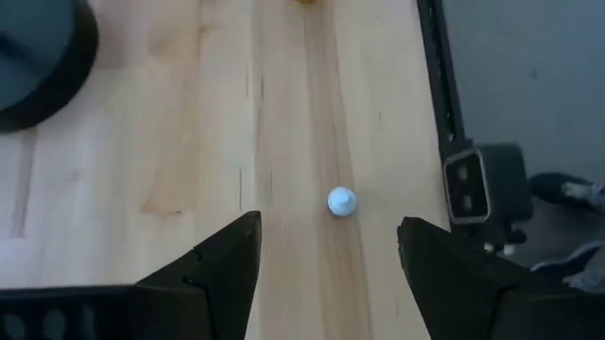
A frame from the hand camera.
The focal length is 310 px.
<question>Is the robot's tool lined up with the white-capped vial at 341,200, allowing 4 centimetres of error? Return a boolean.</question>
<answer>True</answer>
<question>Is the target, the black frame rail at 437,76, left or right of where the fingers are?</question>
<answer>Right</answer>
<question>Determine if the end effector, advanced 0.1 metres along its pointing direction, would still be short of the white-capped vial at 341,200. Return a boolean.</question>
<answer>False</answer>
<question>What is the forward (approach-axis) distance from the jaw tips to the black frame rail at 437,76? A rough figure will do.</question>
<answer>0.16 metres</answer>
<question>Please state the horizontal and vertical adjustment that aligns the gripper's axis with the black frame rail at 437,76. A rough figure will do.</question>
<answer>Right 0.09 metres / up 0.04 metres</answer>
